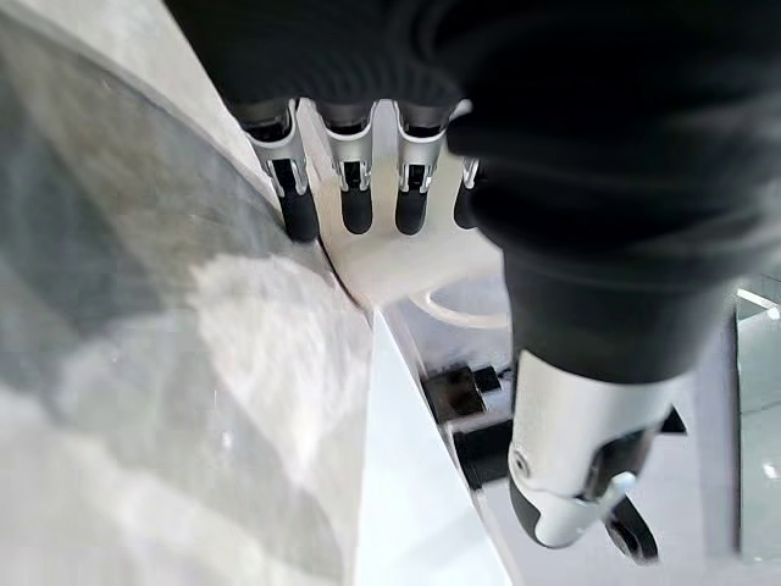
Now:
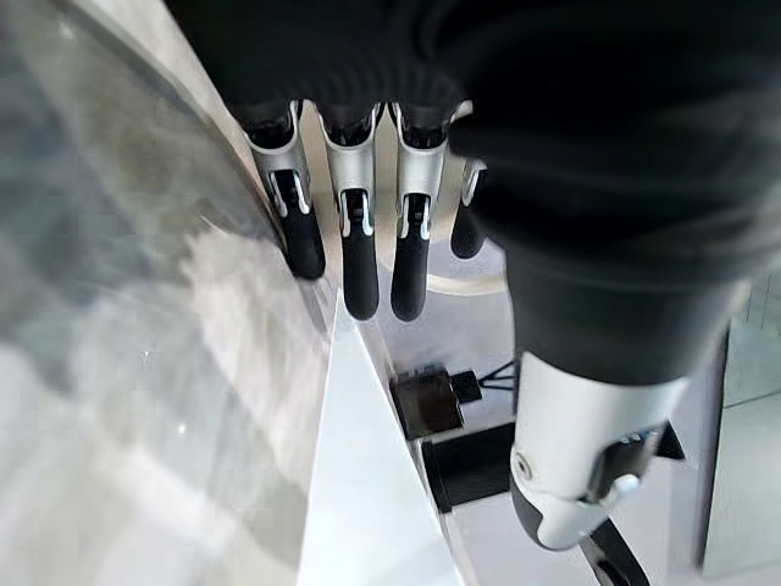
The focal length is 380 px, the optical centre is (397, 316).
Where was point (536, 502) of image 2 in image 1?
on the gripper
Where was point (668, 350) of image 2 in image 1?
on the gripper
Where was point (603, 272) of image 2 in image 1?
on the gripper
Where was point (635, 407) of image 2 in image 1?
on the gripper
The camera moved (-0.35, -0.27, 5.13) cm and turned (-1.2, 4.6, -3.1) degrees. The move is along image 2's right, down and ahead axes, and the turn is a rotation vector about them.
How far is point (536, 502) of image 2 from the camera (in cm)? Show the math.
In image 1: it moves with the camera, so can't triangulate
Estimated depth ≈ 10.0 cm
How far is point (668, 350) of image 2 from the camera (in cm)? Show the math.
In image 1: it moves with the camera, so can't triangulate
Estimated depth ≈ 6.1 cm
